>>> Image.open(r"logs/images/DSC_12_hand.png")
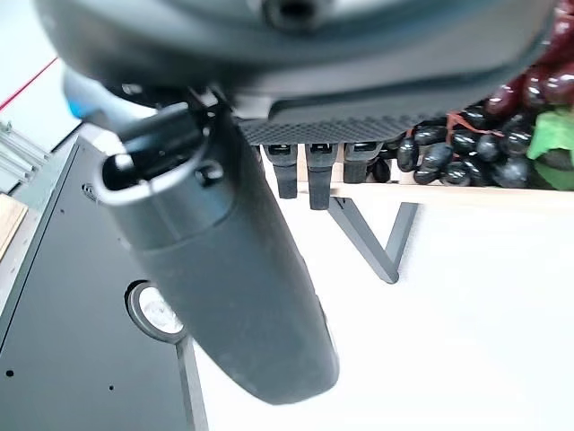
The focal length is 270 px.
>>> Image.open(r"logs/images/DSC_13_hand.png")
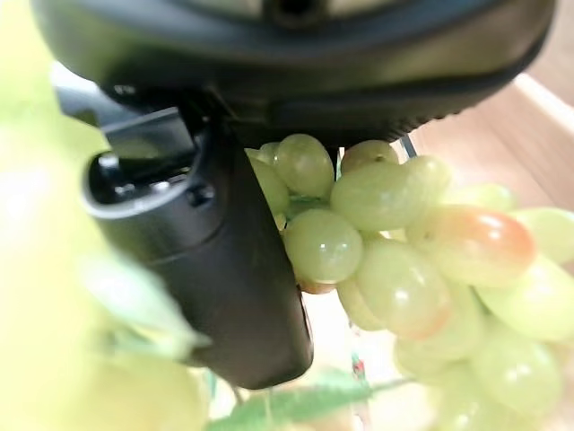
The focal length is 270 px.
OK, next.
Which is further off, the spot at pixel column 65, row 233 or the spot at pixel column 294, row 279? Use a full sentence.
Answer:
Of the two, the spot at pixel column 65, row 233 and the spot at pixel column 294, row 279, the farther is the spot at pixel column 294, row 279.
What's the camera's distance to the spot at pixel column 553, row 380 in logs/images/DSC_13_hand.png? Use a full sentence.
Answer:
The spot at pixel column 553, row 380 in logs/images/DSC_13_hand.png lies at roughly 80 millimeters from the camera.
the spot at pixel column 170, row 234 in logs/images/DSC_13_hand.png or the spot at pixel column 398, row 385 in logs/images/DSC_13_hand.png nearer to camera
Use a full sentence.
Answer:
Between the spot at pixel column 170, row 234 in logs/images/DSC_13_hand.png and the spot at pixel column 398, row 385 in logs/images/DSC_13_hand.png, the lens is nearest to the spot at pixel column 170, row 234 in logs/images/DSC_13_hand.png.
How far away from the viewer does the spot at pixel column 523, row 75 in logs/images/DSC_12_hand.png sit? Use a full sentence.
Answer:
The picture puts the spot at pixel column 523, row 75 in logs/images/DSC_12_hand.png at a depth of 180 millimeters.
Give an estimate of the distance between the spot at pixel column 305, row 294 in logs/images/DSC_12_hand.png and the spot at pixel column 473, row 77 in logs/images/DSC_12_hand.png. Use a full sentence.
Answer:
Going straight from the spot at pixel column 305, row 294 in logs/images/DSC_12_hand.png to the spot at pixel column 473, row 77 in logs/images/DSC_12_hand.png covers 55 millimeters.
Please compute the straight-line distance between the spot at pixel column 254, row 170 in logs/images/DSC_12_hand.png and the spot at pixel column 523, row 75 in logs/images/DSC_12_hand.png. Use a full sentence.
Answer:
The direct distance between the spot at pixel column 254, row 170 in logs/images/DSC_12_hand.png and the spot at pixel column 523, row 75 in logs/images/DSC_12_hand.png works out to 227 millimeters.
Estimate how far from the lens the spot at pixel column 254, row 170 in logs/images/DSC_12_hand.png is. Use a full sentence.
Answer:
Measured from the camera, the spot at pixel column 254, row 170 in logs/images/DSC_12_hand.png is 58 millimeters away.
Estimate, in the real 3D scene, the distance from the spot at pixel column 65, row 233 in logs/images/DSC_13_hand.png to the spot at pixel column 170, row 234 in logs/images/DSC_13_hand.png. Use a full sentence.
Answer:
The direct distance between the spot at pixel column 65, row 233 in logs/images/DSC_13_hand.png and the spot at pixel column 170, row 234 in logs/images/DSC_13_hand.png works out to 28 millimeters.
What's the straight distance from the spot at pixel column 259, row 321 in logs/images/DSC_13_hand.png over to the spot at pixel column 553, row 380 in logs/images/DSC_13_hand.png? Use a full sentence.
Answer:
The spot at pixel column 259, row 321 in logs/images/DSC_13_hand.png and the spot at pixel column 553, row 380 in logs/images/DSC_13_hand.png sit about 92 millimeters from each other.
